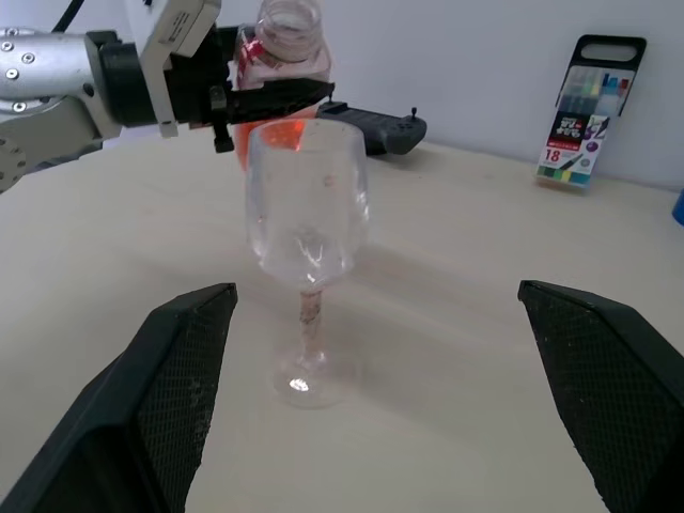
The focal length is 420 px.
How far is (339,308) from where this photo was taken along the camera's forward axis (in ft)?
1.190

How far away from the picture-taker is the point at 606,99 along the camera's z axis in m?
0.545

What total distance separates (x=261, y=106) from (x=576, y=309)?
10.22 inches

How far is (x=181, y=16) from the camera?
8.94 inches

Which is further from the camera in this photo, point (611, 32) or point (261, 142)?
point (611, 32)

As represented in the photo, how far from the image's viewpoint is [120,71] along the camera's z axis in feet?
0.823

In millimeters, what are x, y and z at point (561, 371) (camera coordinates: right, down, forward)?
(46, 24, 86)

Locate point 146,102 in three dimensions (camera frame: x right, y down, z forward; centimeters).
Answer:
(-11.9, -9.5, 26.4)

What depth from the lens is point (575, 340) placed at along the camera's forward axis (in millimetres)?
81

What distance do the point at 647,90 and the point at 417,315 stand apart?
0.475 metres

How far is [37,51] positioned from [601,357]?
30.8 cm

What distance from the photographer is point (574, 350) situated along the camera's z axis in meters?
0.082

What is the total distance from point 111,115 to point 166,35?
0.066m

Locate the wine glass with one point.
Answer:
(309, 213)

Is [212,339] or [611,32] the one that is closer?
[212,339]

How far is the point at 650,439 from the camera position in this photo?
2.44 inches

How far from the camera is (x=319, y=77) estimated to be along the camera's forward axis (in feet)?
0.992

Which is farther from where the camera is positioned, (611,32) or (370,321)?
(611,32)

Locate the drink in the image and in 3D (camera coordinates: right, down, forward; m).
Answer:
(281, 133), at (-0.030, -0.067, 0.232)
